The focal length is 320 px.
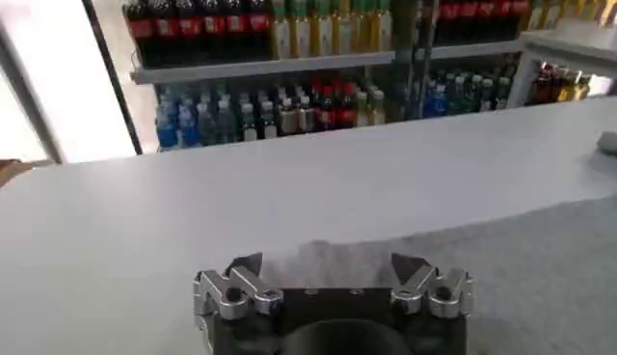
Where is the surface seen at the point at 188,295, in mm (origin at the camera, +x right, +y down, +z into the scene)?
(-78, 74, 205)

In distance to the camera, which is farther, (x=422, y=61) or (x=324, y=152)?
(x=422, y=61)

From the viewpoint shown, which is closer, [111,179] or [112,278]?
[112,278]

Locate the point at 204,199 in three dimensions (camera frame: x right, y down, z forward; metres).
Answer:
(-0.097, 0.016, 0.295)

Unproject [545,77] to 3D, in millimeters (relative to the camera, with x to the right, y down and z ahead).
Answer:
(1011, -445, 1353)

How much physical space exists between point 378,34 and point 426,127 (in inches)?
31.80

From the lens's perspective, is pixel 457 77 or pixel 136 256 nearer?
pixel 136 256

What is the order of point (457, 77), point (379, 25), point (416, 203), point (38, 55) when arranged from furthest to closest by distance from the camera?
point (38, 55) → point (457, 77) → point (379, 25) → point (416, 203)

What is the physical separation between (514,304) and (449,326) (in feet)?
0.32

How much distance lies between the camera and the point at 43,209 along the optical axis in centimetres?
28.7

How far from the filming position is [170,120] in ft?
3.63

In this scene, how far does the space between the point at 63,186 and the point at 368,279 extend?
0.31 metres

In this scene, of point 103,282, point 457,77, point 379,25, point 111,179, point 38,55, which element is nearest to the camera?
point 103,282

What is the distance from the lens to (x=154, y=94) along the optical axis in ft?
4.14

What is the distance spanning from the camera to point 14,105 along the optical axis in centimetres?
153.2

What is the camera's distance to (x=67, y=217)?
10.88 inches

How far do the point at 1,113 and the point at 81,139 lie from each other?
33.5 cm

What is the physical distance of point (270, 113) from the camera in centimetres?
114.4

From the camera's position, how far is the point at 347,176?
0.32 metres

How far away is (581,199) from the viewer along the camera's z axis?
280 mm

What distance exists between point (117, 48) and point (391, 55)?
0.99 m

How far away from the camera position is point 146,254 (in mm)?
238

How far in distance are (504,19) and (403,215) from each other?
1.28 m
